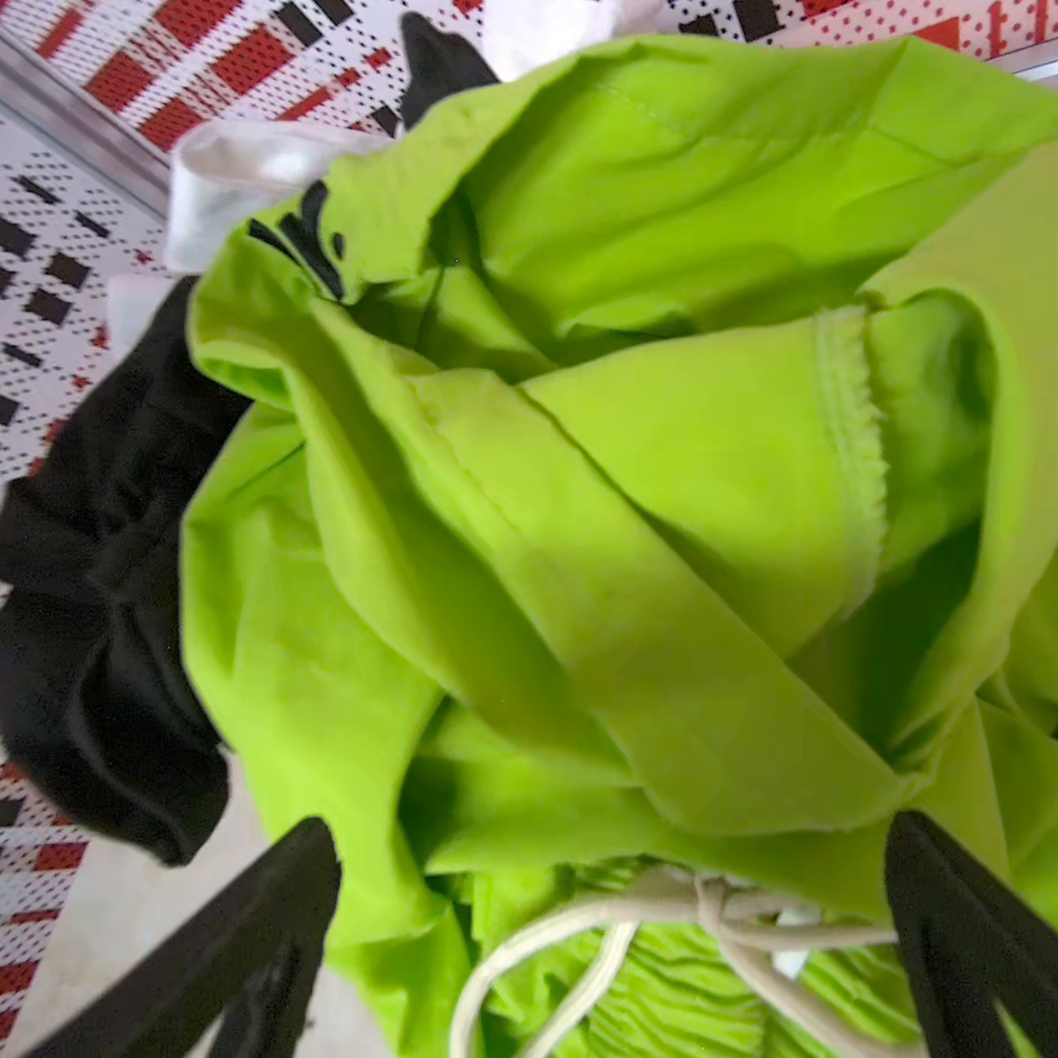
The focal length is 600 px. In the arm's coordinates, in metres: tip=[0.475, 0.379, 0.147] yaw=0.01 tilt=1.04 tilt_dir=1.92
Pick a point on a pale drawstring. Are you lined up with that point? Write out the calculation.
Pale drawstring: pixel (675, 915)
Where the gripper would land, going straight down: (673, 854)
Error right in the picture ≈ -0.007 m
Error up in the picture ≈ -0.011 m
Picture right, in the arm's axes = (cos(yaw), sin(yaw)) = (cos(0.01), sin(0.01)) = (1.000, 0.010)
Picture up, in the arm's axes = (-sin(yaw), cos(yaw)) = (-0.010, 1.000)
Move = error right × picture right + error up × picture up = -0.007 × (1.000, 0.010) + (-0.011) × (-0.010, 1.000) = (-0.007, -0.011) m
Goal = tip + move = (0.475, 0.379) + (-0.007, -0.011) = (0.468, 0.368) m
Distance to move = √((-0.007)² + (-0.011)²) = 0.013 m
Lined up (within 0.02 m)? 0.013 < 0.02, so yes
